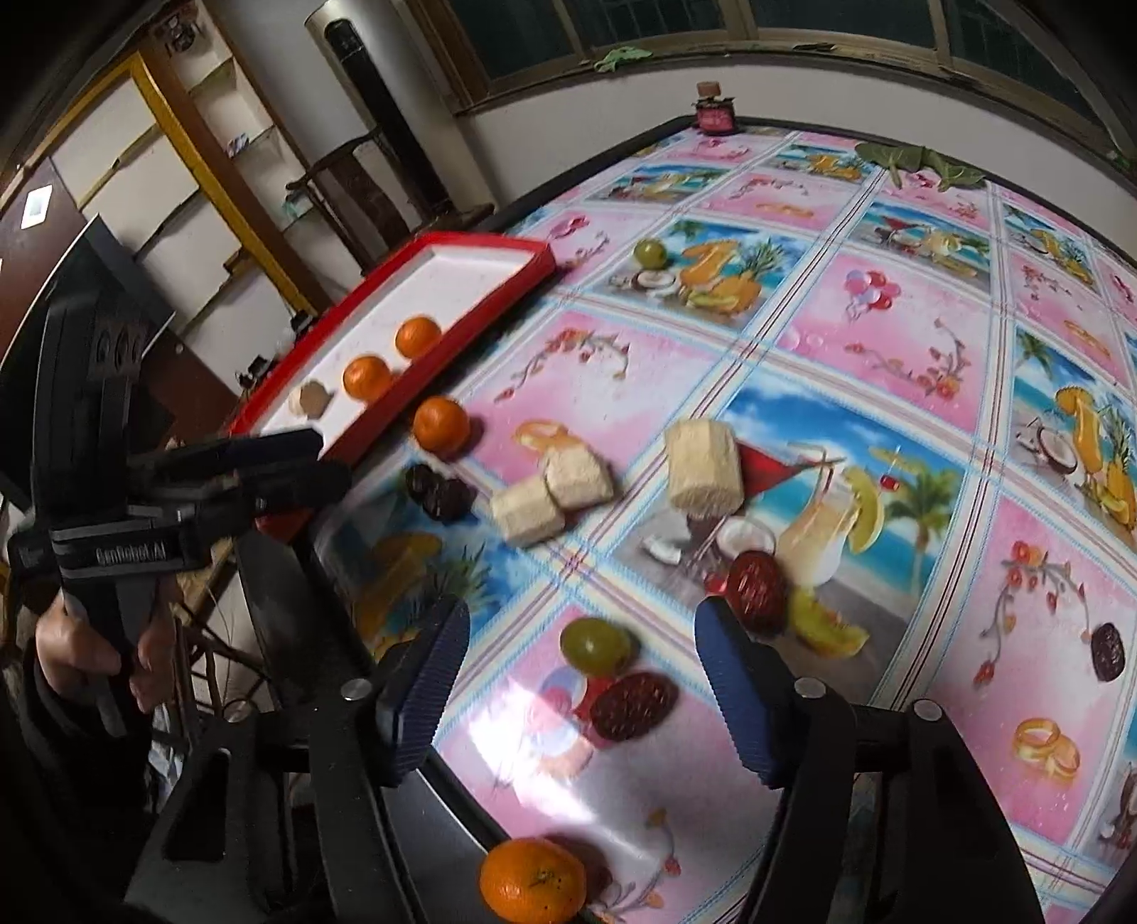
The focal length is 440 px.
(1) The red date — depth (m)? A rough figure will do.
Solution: It's 0.14 m away.
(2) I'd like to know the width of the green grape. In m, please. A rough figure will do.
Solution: Probably around 0.03 m.
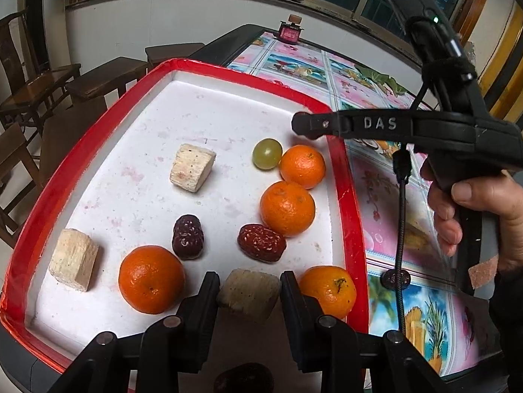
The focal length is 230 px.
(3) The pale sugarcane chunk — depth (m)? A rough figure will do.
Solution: It's 0.10 m away.
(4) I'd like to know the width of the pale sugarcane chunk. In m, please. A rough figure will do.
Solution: Probably around 0.03 m.
